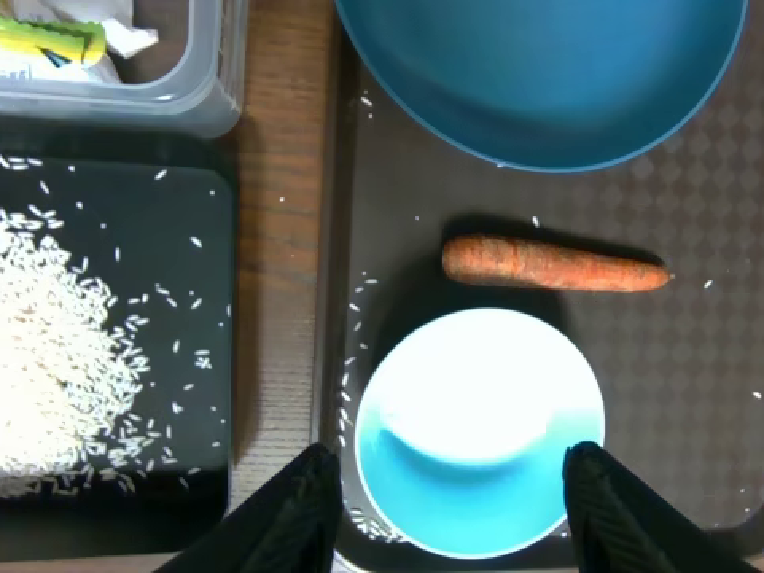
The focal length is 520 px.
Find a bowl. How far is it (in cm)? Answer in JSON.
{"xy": [556, 85], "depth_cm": 28.0}
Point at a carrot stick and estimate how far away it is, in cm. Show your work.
Position in the image: (487, 261)
Endpoints: (555, 289), (557, 247)
Size in pixels = sqrt((557 - 555)^2 + (289 - 247)^2) = 42 px
Actual size ≈ 2.2 cm
Depth = focal length * actual size / size in pixels = 520 * 2.2 / 42 = 27.2 cm
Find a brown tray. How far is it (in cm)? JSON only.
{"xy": [704, 349], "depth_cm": 30.9}
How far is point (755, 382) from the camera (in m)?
0.32
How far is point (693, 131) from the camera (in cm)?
30.0
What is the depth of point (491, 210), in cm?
28.2
